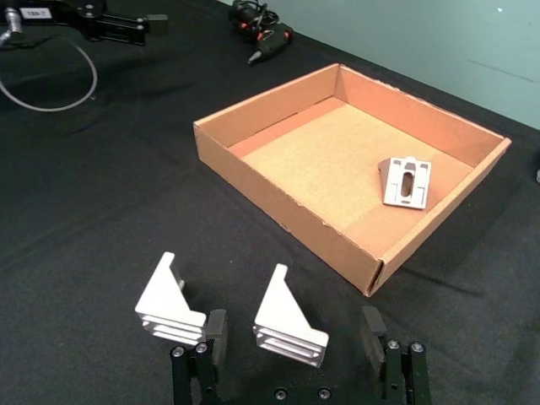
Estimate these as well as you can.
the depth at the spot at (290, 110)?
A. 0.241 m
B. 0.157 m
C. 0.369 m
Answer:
C
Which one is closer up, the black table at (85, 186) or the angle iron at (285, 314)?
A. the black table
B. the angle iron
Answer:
B
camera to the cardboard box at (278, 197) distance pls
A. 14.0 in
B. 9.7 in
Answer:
B
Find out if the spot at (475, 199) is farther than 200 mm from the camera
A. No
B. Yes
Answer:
B
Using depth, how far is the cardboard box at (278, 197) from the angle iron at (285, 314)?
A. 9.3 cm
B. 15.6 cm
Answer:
A
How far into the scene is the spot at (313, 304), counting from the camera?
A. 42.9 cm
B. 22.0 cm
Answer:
B
